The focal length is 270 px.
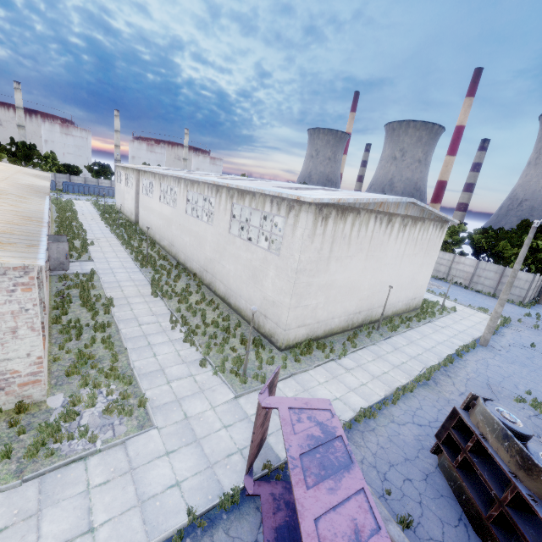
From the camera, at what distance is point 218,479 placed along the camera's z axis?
310 inches

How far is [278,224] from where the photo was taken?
65.6 metres

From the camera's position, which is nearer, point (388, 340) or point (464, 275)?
point (388, 340)

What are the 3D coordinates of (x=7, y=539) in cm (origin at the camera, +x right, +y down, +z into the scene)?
(-582, 592, 598)

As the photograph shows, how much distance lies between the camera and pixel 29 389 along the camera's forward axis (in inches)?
358

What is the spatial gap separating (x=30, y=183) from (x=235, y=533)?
3206cm

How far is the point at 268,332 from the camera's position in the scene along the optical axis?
1535cm

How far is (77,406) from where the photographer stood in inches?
366

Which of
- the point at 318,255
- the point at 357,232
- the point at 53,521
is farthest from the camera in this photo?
the point at 357,232

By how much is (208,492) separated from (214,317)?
9293 millimetres

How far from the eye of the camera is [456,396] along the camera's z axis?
13305mm

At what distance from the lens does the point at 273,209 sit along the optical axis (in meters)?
14.3

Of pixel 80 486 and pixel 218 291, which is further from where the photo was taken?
pixel 218 291

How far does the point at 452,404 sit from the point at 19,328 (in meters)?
17.4

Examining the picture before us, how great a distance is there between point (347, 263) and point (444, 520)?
10.9 m

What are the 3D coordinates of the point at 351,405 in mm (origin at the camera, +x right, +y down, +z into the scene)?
(3408, 5715, 11539)

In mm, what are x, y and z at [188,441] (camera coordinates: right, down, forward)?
(-2692, 5564, 8836)

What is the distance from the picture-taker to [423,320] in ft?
72.7

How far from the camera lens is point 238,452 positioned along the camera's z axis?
28.7 ft

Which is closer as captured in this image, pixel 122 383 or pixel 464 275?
pixel 122 383

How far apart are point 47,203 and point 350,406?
21426mm

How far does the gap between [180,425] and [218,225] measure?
13.2 meters

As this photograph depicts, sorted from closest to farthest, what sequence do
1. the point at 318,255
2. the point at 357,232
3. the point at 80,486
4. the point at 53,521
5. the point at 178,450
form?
the point at 53,521, the point at 80,486, the point at 178,450, the point at 318,255, the point at 357,232
